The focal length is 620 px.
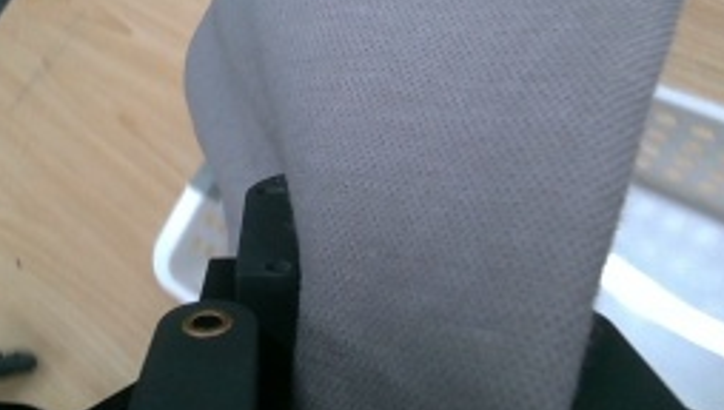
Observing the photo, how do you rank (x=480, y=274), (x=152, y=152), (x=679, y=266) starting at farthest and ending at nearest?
(x=152, y=152)
(x=679, y=266)
(x=480, y=274)

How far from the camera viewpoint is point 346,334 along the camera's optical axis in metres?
0.076

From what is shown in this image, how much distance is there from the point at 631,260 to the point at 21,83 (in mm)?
421

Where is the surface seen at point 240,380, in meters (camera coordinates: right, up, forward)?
(-0.013, -0.018, 0.064)

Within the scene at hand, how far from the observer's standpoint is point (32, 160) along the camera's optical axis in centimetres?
41.8

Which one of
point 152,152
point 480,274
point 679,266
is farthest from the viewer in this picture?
point 152,152

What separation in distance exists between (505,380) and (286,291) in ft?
0.103

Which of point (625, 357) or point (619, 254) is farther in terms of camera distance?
point (619, 254)

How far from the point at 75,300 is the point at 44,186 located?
88 millimetres

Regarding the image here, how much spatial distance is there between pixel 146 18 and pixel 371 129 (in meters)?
0.400

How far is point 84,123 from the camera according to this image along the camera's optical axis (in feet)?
1.360

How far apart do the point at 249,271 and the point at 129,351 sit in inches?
12.35

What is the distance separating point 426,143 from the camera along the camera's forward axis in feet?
0.240

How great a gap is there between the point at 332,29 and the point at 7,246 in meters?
0.406

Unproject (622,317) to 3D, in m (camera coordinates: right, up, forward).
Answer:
(0.120, -0.052, 0.303)

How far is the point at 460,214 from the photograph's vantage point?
2.77 inches

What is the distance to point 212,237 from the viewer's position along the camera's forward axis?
0.305 meters

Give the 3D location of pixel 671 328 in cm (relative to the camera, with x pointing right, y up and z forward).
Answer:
(13.9, -5.6, 29.7)

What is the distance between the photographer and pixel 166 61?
410 mm

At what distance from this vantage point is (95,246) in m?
0.387

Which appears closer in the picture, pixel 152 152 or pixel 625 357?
pixel 625 357

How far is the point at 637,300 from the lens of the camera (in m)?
0.303
